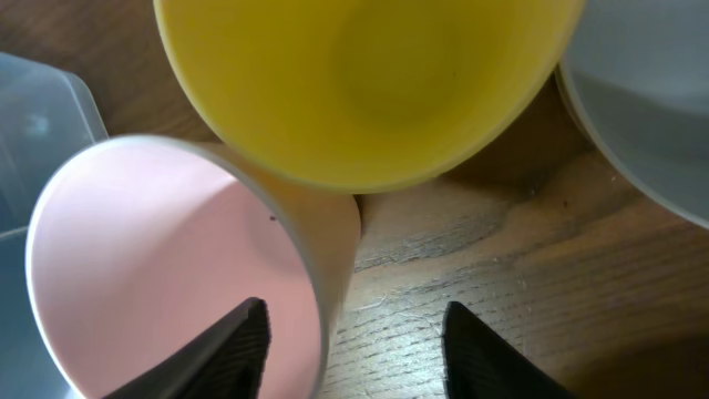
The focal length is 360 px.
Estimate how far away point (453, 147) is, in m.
0.063
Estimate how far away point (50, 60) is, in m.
0.180
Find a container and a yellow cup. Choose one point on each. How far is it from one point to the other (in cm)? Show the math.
Container: pixel (173, 234), depth ≈ 12.5 cm
Yellow cup: pixel (356, 92), depth ≈ 14.1 cm
Offset in the image plane ≈ 8.4 cm
Depth offset = 14.1 − 12.5 = 1.6 cm
Total distance = √(offset in the image plane² + depth offset²) = √(8.4² + 1.6²) = 8.6 cm
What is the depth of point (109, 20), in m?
0.168
